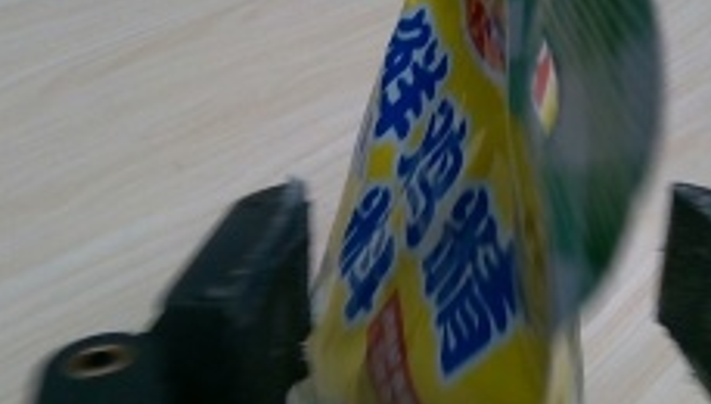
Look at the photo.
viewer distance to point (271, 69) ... 37 cm
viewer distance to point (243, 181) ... 32 cm
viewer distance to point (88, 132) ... 34 cm
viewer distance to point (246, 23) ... 41 cm
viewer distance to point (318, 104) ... 35 cm
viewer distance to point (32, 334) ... 26 cm
